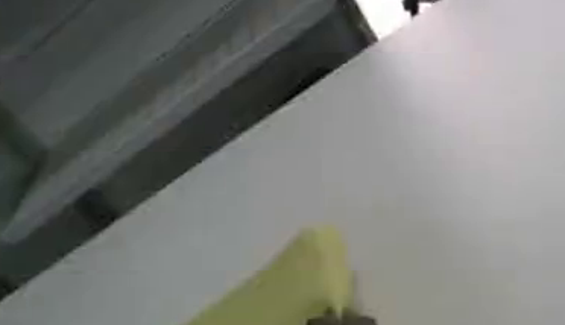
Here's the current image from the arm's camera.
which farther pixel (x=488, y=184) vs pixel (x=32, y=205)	pixel (x=32, y=205)
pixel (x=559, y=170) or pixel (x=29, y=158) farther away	pixel (x=29, y=158)
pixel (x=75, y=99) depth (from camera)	142 centimetres
